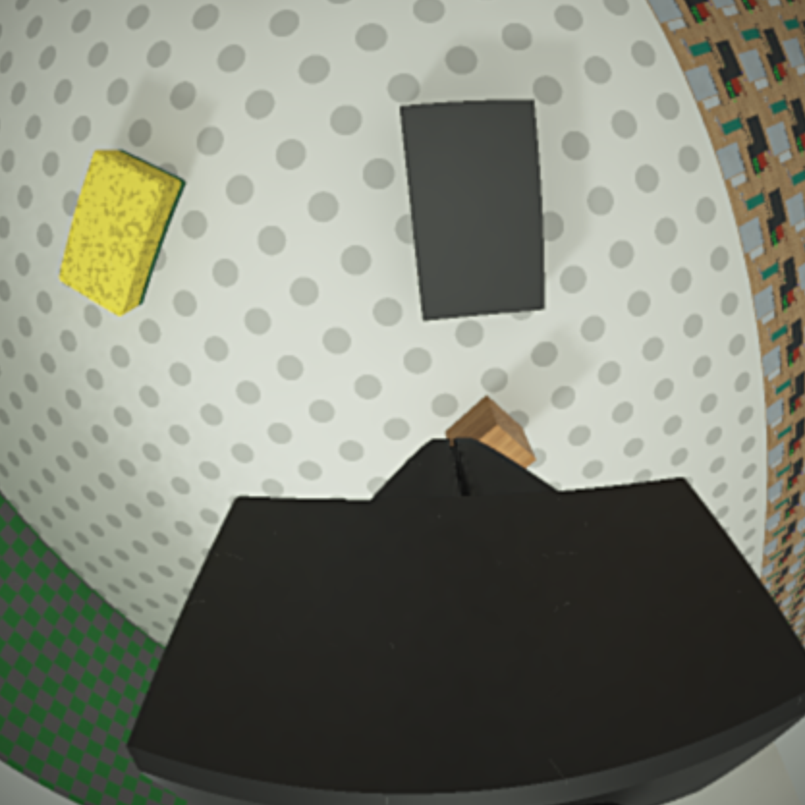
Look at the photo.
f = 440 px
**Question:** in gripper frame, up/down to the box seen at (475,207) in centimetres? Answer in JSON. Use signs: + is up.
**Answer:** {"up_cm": 7.0}

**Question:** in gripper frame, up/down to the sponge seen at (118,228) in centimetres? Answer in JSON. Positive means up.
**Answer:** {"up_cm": 7.1}

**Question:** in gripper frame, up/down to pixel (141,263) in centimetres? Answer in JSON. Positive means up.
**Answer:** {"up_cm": 4.8}

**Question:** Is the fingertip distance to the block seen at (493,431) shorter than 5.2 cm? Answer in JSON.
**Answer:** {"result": false}

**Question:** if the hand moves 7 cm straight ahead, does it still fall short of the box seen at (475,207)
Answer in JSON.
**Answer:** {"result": true}

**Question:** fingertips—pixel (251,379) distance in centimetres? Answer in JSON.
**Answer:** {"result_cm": 17.5}

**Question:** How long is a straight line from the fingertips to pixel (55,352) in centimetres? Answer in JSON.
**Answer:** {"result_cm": 30.7}

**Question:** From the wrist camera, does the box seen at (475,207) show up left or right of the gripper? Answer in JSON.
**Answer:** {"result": "right"}

